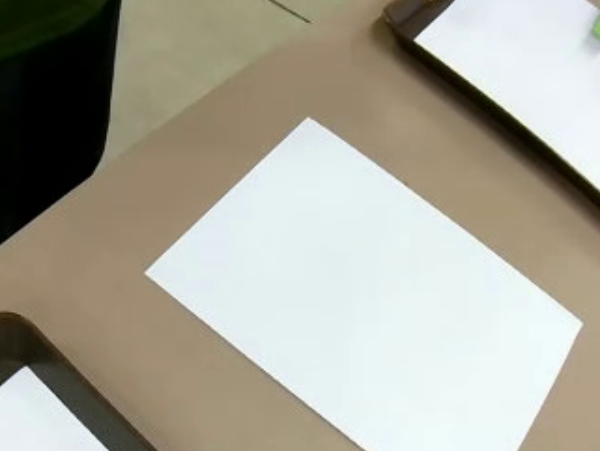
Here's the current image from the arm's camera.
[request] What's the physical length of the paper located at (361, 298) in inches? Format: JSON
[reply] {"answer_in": 11.7}
